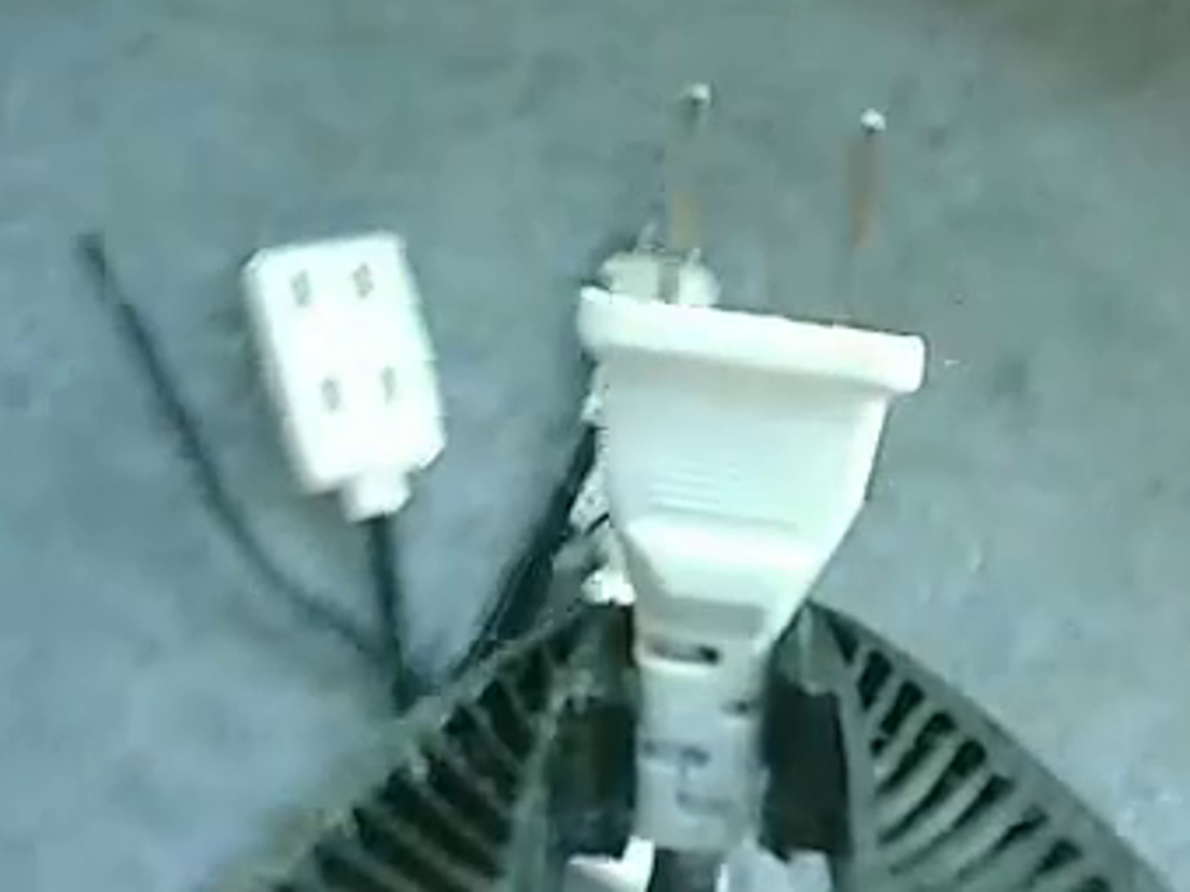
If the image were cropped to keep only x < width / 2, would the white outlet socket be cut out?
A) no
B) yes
A
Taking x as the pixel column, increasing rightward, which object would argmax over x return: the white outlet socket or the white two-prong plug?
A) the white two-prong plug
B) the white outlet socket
A
